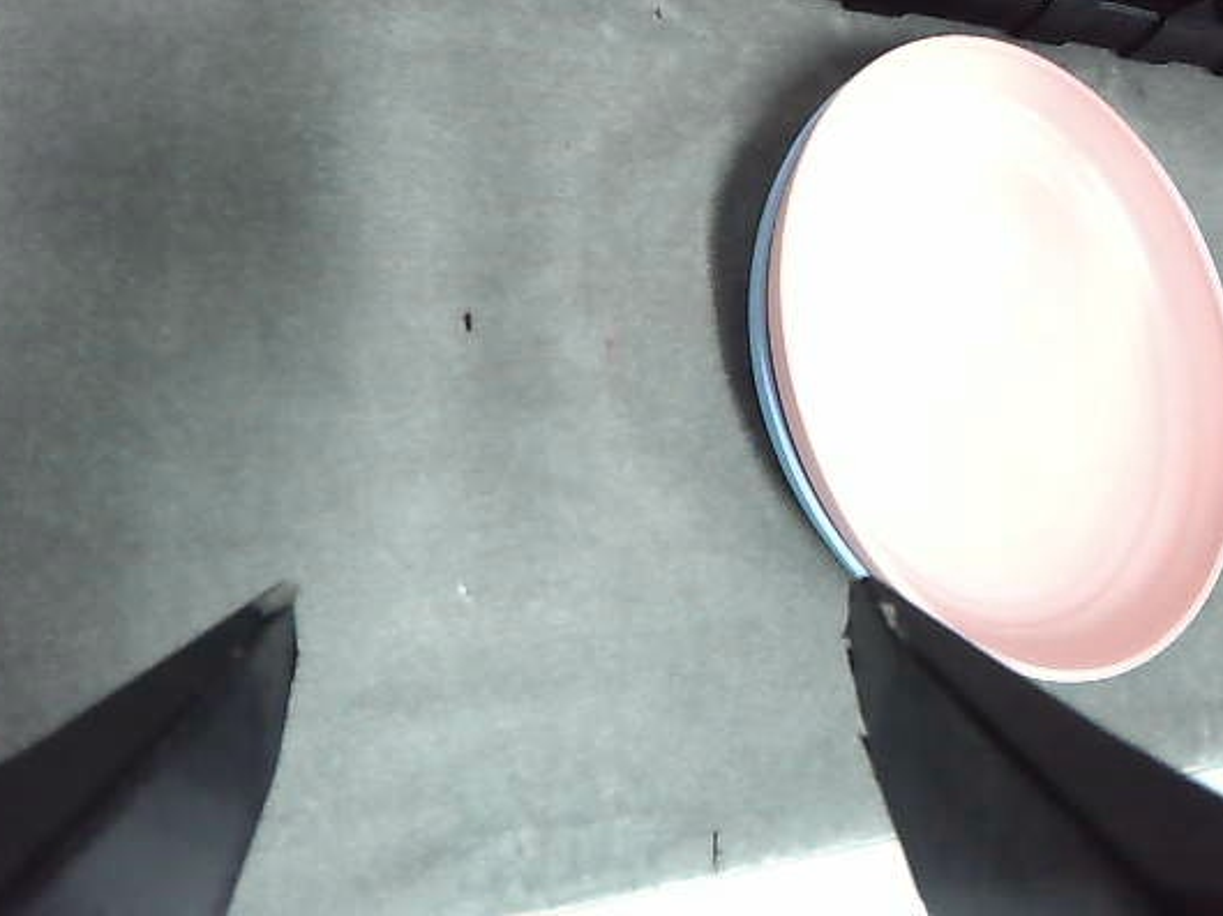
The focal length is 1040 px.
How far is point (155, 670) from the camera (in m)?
0.101
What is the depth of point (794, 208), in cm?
29.1
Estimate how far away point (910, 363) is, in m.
0.338
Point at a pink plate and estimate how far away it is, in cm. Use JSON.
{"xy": [1007, 368], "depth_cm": 35.5}
